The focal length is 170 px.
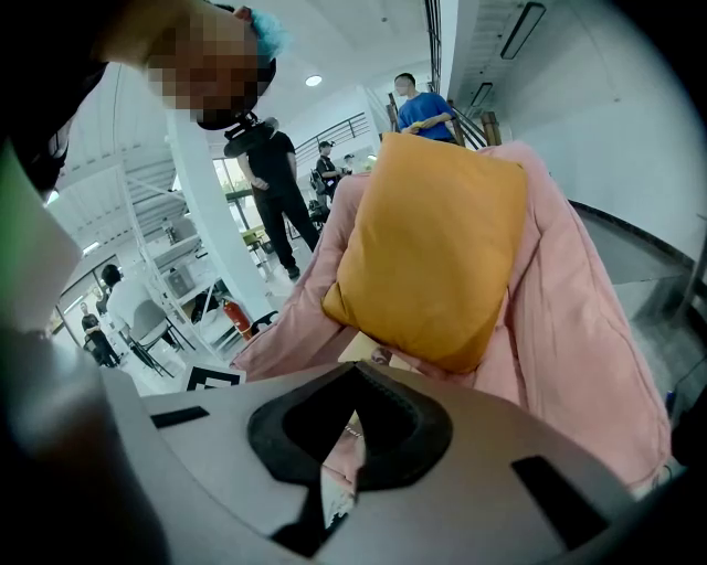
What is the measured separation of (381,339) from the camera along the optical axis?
33.6 cm

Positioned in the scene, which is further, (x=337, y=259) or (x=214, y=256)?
(x=214, y=256)

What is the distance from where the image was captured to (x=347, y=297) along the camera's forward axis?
1.083ft

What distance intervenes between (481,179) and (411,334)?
0.344 meters

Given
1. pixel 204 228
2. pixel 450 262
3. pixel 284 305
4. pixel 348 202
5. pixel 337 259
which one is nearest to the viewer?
pixel 450 262

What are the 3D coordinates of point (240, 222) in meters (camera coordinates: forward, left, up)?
(4.389, 3.558, 1.881)

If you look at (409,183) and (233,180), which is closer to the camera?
(409,183)

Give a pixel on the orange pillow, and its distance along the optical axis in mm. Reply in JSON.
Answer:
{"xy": [436, 242], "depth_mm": 280}

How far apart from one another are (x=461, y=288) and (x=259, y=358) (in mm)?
377

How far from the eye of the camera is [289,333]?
29.9 centimetres

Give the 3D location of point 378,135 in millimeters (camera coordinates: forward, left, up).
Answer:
(1792, -296, 1978)

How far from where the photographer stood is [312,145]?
5.074m

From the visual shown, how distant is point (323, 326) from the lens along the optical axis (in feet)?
1.128

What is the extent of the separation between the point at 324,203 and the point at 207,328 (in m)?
3.193

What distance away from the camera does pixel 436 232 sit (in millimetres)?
280

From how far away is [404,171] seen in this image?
30.1cm

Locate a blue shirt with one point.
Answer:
(417, 110)

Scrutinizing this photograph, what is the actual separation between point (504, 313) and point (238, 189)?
7263 millimetres

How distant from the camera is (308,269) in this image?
1.461 feet
